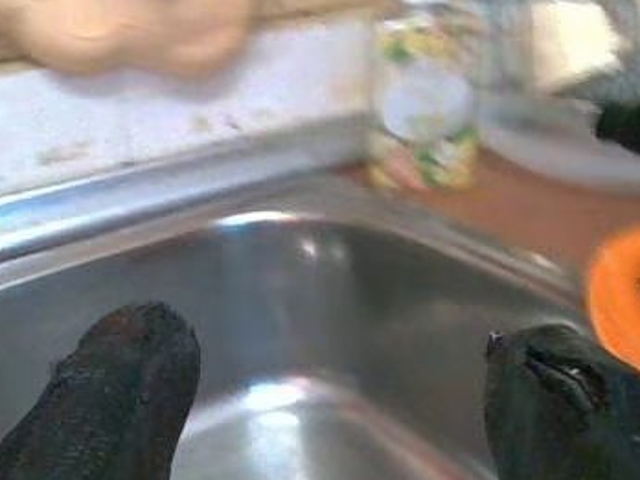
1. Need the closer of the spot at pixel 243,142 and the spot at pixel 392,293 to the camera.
spot at pixel 392,293
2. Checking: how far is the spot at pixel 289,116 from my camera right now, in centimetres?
61.1
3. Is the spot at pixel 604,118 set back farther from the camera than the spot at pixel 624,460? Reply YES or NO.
YES
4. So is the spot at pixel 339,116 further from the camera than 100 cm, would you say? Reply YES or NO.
NO
